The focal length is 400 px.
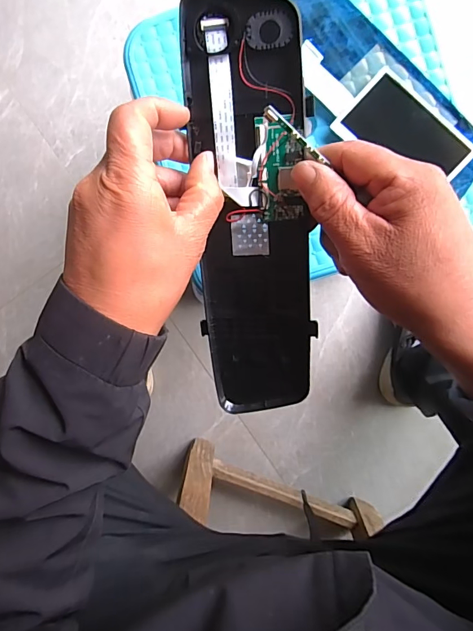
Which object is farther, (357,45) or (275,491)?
(275,491)

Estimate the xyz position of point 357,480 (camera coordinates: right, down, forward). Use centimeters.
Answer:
(24.0, 32.6, 91.2)

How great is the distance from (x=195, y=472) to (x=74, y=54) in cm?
83.9

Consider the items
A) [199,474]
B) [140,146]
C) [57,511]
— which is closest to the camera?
[140,146]

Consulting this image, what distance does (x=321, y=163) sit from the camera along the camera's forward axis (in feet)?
0.783

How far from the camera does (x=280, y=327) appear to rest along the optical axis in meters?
0.304

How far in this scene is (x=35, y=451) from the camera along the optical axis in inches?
9.00

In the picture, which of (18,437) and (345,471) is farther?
(345,471)

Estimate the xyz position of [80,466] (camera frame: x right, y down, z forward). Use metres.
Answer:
(-0.091, 0.085, 0.243)

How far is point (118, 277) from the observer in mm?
210

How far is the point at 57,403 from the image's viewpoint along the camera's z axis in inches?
8.64

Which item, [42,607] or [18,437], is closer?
[18,437]

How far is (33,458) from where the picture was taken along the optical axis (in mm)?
229

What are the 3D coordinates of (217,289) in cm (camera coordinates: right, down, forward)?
(-1.5, -2.1, 30.0)

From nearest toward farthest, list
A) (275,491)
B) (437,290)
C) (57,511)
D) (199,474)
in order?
1. (437,290)
2. (57,511)
3. (199,474)
4. (275,491)

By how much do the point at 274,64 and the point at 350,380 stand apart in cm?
72.8

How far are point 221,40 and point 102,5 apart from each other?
71.0cm

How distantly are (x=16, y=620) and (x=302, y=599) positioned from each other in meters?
0.167

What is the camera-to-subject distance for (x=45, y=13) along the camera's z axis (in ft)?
2.283

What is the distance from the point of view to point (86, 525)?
279mm

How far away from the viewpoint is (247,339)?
314 millimetres

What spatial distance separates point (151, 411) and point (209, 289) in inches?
25.39

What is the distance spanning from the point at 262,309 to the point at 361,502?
0.751 meters
